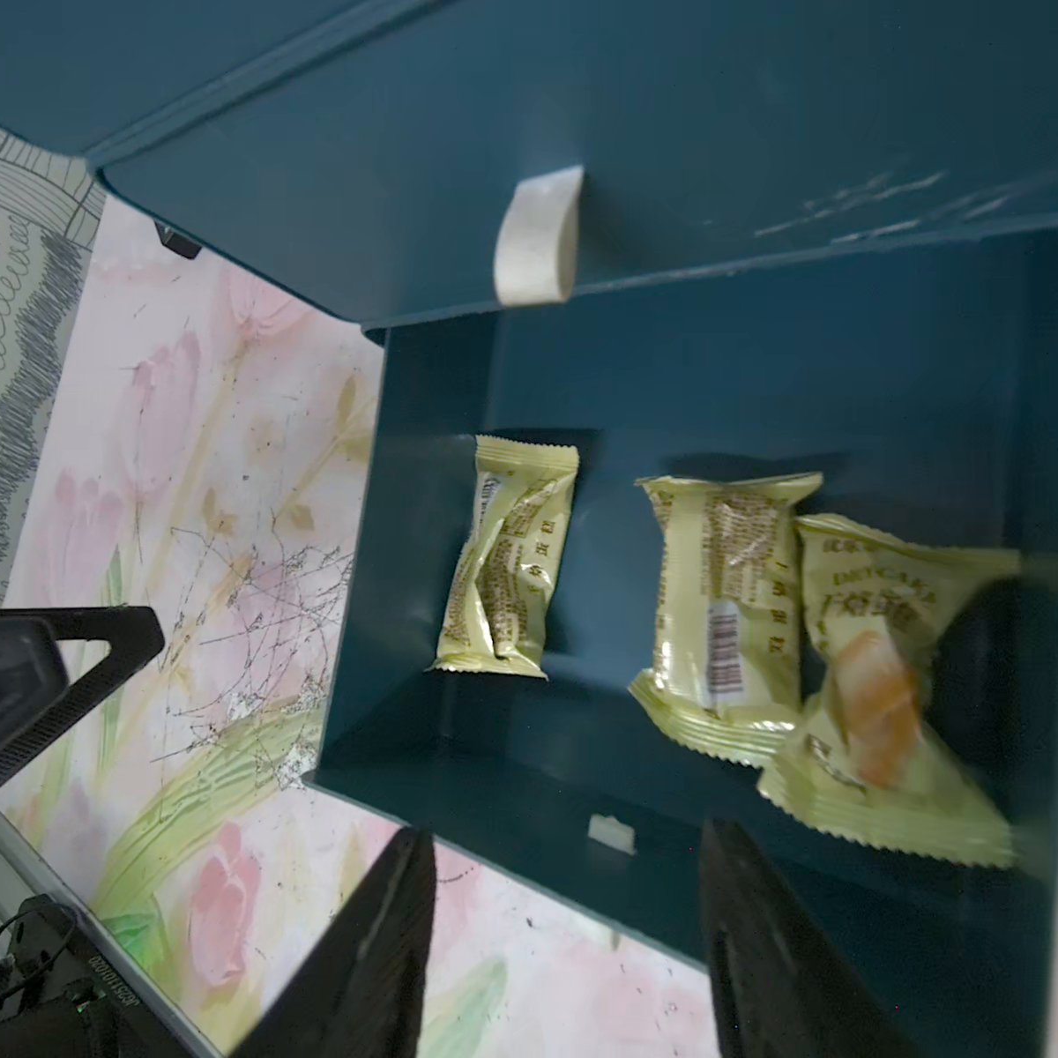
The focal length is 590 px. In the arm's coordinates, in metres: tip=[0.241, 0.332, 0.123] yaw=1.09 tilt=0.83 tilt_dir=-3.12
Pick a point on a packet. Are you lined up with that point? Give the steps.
Packet: pixel (525, 475)
Where the gripper would land if lowered straight down: (723, 770)
Error right in the image ≈ -0.062 m
Error up in the image ≈ 0.094 m
Image right, in the arm's axes = (cos(yaw), sin(yaw)) = (cos(1.09), sin(1.09)) = (0.462, 0.887)
Image up, in the arm's axes = (-sin(yaw), cos(yaw)) = (-0.887, 0.462)
Move = error right * image right + error up * image up = -0.062 * (0.462, 0.887) + 0.094 * (-0.887, 0.462) = (-0.112, -0.012) m
Target = tip + move = (0.241, 0.332) + (-0.112, -0.012) = (0.129, 0.320) m
Distance to move = sqrt((-0.112)^2 + (-0.012)^2) = 0.113 m
Lined up (within 0.02 m)? 0.113 >= 0.02, so no
